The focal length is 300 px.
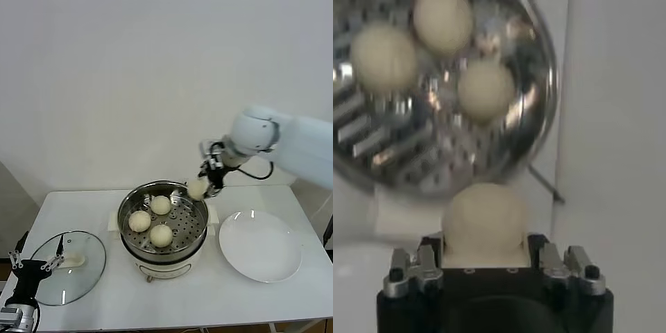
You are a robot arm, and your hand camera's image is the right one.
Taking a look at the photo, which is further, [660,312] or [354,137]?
[660,312]

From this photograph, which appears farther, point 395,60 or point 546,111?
point 546,111

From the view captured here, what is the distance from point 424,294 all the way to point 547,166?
1.609 ft

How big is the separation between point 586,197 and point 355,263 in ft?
1.430

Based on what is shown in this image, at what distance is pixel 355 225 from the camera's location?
0.435 meters

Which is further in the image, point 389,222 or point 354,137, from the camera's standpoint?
point 354,137

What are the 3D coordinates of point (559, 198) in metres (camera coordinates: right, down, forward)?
(0.115, 0.063, 0.594)

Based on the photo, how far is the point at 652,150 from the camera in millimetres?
685

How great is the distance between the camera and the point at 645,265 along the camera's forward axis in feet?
2.097

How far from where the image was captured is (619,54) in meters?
0.680

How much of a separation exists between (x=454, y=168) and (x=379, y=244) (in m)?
0.177

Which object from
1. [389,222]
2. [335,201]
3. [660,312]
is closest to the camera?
[389,222]

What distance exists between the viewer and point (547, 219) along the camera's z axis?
59.3 centimetres

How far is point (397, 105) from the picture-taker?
0.348 metres

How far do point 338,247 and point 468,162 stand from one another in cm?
22.7

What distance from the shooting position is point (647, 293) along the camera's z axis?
2.076 ft

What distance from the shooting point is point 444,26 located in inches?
13.62

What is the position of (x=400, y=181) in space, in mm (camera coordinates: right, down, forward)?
(-116, 17, 338)

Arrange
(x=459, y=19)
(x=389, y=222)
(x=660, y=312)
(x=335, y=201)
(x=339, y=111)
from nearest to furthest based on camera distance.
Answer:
1. (x=389, y=222)
2. (x=339, y=111)
3. (x=459, y=19)
4. (x=335, y=201)
5. (x=660, y=312)

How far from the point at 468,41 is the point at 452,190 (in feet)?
0.654

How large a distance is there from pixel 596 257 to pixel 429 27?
0.498 metres

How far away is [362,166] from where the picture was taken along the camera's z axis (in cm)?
31.9

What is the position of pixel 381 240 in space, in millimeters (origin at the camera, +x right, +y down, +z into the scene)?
(-185, 115, 448)
